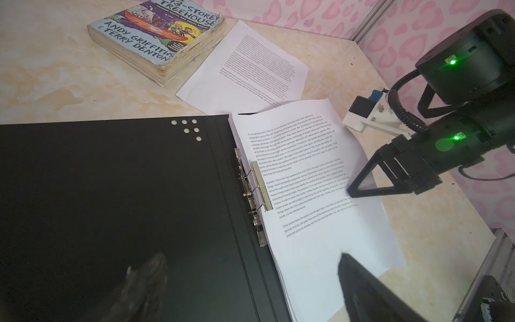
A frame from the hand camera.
Operator: need the TCP aimed at the colourful paperback book seen at (159, 36), camera frame up or down?
Robot: up
Operator: How far ahead of your fingertips is the files seen at (320, 236), counting only the way the gripper faces?
Robot: about 13.8 cm
Operator: What's the approach distance from the fingertips to the colourful paperback book seen at (159, 36)?
Robot: about 29.2 cm
